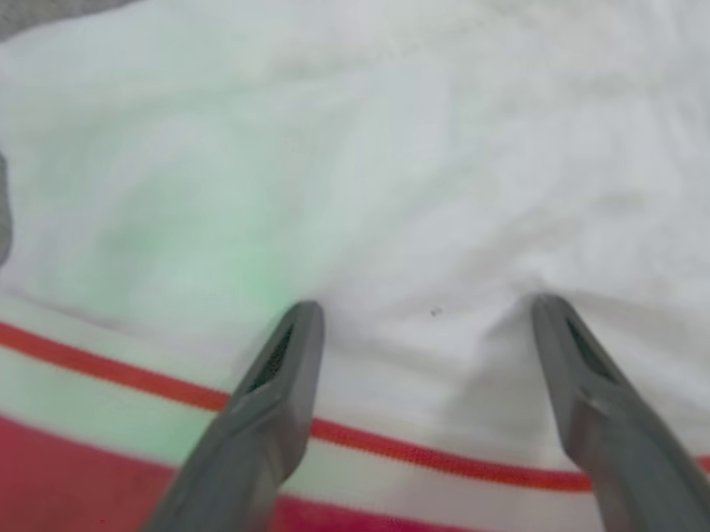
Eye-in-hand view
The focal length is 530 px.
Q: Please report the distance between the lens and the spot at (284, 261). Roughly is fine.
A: 4 inches
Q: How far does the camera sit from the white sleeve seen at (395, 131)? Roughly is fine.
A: 4 inches
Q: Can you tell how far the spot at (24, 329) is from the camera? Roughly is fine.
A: 4 inches
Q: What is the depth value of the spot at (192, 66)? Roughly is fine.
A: 4 inches
